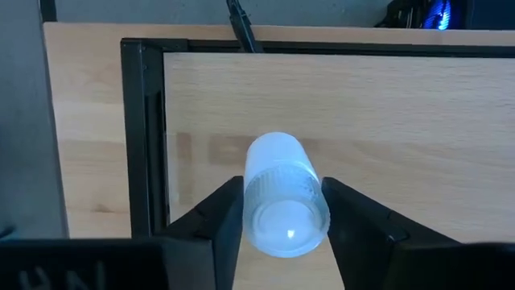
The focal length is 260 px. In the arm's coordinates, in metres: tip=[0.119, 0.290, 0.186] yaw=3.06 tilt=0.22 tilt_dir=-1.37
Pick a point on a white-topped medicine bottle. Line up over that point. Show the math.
White-topped medicine bottle: at (281, 196)
Going straight down, the gripper lands at: (283, 193)
Gap right in the picture ≈ -0.001 m
Gap up in the picture ≈ 0.004 m
Picture right, in the arm's axes = (cos(yaw), sin(yaw)) = (cos(3.06), sin(3.06)) = (-0.997, 0.082)
Picture up, in the arm's axes = (-sin(yaw), cos(yaw)) = (-0.082, -0.997)
Move = gap right * picture right + gap up * picture up = -0.001 * (-0.997, 0.082) + 0.004 * (-0.082, -0.997) = (0.001, -0.004) m
New position = tip + move = (0.119, 0.290) + (0.001, -0.004) = (0.120, 0.286) m
Distance to move = sqrt(0.001^2 + (-0.004)^2) = 0.004 m
Lined up before the move (within 0.02 m)? 0.004 < 0.02, so yes
